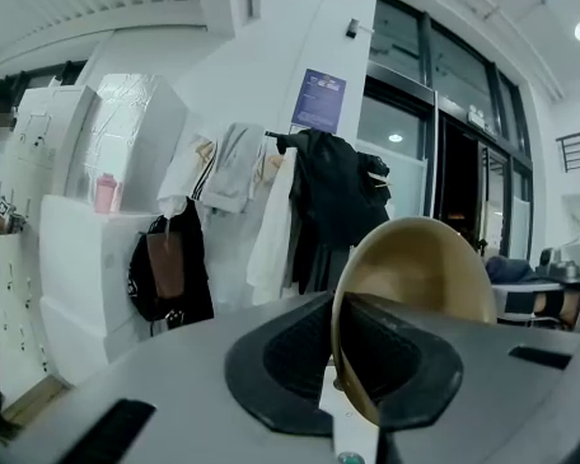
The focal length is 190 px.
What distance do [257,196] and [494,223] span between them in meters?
2.732

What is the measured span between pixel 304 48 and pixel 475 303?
1.645 m

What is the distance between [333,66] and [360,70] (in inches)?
8.56

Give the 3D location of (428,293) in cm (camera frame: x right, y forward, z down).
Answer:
(9.9, 11.9, 5.0)

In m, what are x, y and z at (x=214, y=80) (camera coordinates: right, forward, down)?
(-0.544, 1.015, -0.945)

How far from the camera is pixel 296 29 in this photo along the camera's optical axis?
99.4 cm

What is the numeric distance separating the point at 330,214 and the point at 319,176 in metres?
0.164

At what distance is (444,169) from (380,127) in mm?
781

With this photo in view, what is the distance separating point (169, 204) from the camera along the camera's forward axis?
802 mm

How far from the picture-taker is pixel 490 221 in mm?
1555

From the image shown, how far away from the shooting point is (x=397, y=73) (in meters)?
1.294

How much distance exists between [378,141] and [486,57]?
3264 mm

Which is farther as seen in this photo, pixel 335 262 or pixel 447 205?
pixel 447 205

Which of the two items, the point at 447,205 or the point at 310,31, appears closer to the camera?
the point at 310,31

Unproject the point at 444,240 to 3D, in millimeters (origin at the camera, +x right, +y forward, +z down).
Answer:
(102, 103, 10)

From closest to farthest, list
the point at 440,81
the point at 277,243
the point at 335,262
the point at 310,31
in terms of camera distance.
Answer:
the point at 277,243
the point at 335,262
the point at 310,31
the point at 440,81

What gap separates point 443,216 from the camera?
1.475m

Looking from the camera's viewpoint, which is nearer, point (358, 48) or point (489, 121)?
point (358, 48)

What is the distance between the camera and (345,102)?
1.062 metres

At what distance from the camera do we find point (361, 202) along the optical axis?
2.393ft

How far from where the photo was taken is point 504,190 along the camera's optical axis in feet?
5.155

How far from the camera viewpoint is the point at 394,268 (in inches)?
4.76

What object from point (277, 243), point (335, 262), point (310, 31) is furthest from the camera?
point (310, 31)
